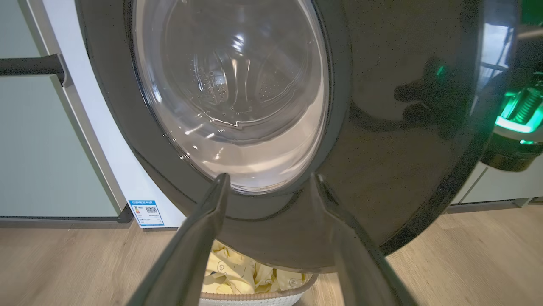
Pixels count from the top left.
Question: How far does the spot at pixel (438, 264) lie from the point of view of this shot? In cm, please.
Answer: roughly 58.8 cm

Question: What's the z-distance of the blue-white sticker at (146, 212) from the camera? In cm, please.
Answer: roughly 55.7 cm

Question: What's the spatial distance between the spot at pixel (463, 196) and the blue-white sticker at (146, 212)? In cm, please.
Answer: roughly 98.8 cm

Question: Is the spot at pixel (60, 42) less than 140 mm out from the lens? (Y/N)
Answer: N

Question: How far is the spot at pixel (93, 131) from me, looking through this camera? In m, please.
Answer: roughly 0.417 m

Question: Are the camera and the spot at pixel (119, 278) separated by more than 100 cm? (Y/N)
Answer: N

